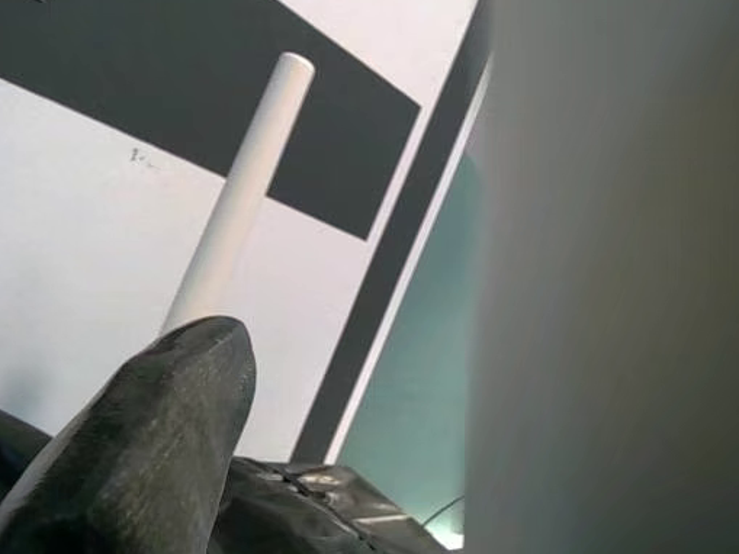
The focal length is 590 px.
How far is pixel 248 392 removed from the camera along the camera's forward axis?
0.098 meters

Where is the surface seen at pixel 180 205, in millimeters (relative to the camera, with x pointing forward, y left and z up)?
(599, 192, 73)

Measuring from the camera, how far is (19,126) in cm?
48.0

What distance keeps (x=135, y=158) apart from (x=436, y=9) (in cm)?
45.6

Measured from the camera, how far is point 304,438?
852 mm

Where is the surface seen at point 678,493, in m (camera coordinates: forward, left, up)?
(0.069, -0.036, -0.026)

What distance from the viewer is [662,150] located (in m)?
0.185

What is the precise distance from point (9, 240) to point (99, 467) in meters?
0.525

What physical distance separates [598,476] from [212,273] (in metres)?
0.298

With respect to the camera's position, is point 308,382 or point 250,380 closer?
point 250,380

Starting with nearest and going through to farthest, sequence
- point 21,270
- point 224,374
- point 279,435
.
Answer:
point 224,374 < point 21,270 < point 279,435

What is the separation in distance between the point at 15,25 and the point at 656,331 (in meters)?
0.521

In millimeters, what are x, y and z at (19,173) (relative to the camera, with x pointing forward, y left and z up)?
(490, 293, 87)

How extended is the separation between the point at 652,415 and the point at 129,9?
0.544 meters

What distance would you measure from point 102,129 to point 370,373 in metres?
0.513

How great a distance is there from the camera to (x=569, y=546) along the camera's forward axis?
0.440ft

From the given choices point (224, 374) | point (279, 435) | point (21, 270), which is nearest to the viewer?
point (224, 374)

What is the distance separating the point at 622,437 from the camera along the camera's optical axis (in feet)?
0.411

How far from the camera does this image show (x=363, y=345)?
2.830 feet

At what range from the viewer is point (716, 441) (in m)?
0.069

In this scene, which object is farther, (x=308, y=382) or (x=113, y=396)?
(x=308, y=382)

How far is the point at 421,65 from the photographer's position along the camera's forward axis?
0.790 meters
